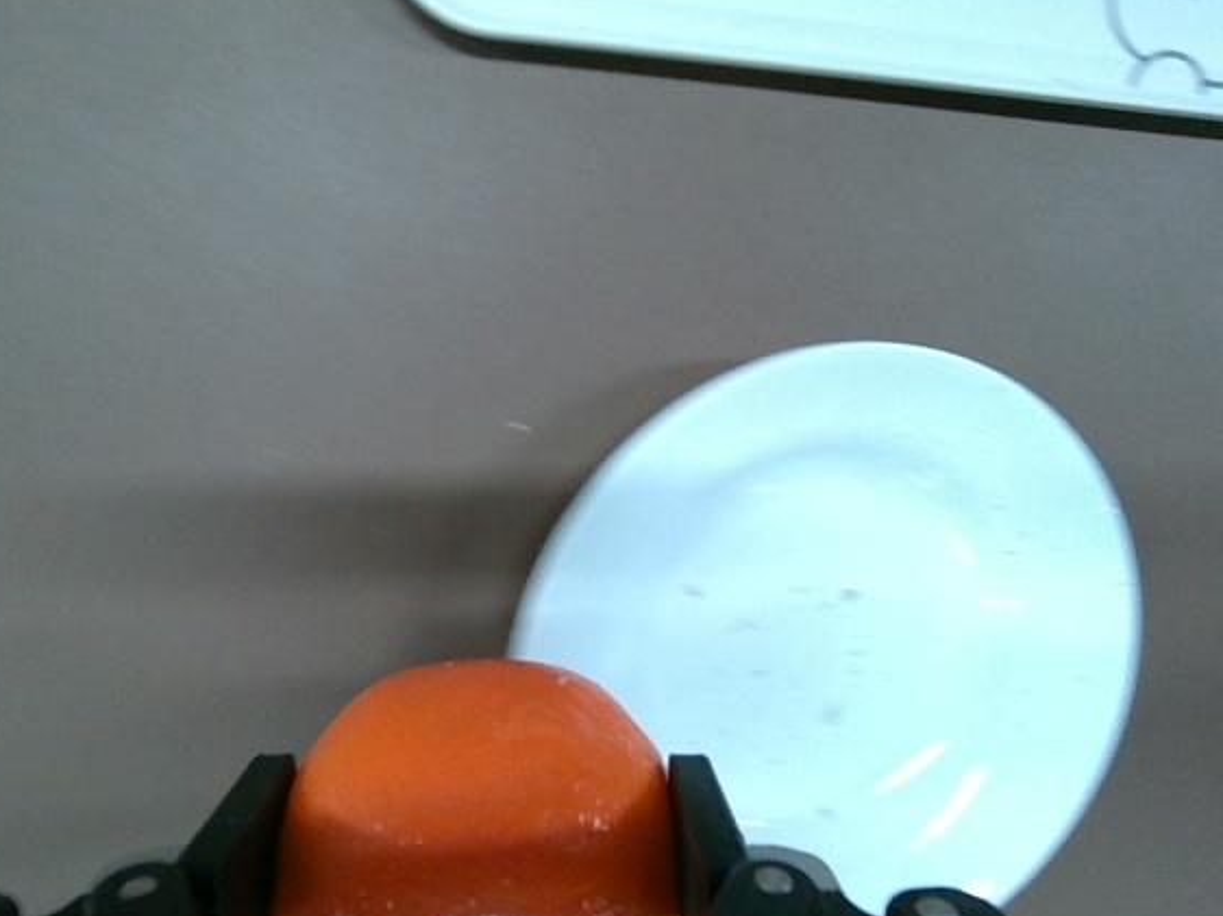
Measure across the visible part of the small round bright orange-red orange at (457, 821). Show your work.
True span ≈ 6.3 cm
Endpoints: (283, 821), (671, 821)
Span in the image = 671 - 283 = 388 px
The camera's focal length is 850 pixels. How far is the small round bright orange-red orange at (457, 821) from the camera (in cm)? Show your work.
Depth = focal length * true span / span in the image = 850 * 6.3 / 388 = 13.8 cm
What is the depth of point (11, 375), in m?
0.234
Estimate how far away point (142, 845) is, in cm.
26.1
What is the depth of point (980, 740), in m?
0.315
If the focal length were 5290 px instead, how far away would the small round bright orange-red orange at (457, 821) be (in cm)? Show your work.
Depth = focal length * true span / span in the image = 5290 * 6.3 / 388 = 85.9 cm
